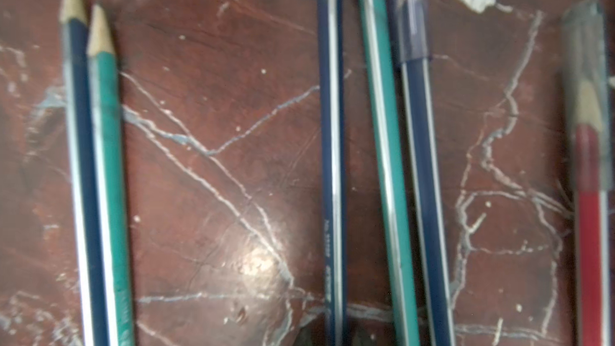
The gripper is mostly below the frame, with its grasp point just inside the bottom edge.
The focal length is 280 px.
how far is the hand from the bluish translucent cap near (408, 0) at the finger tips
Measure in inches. 3.9in.
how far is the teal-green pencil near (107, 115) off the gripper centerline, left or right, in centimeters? Left: 7.2cm.
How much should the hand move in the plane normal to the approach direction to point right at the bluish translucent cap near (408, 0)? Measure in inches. Right: 0.8in, up: 3.7in.
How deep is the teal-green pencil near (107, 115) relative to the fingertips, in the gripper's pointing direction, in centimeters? 2.6cm.
